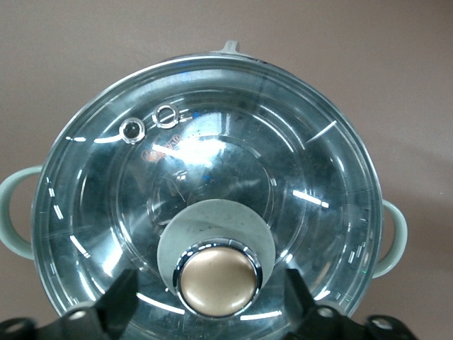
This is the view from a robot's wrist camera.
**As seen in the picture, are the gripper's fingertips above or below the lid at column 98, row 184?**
below

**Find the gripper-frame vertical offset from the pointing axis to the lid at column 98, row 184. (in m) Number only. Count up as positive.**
0.051

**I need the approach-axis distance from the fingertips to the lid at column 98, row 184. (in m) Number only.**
0.035

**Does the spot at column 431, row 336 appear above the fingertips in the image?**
no

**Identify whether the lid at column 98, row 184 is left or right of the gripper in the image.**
left

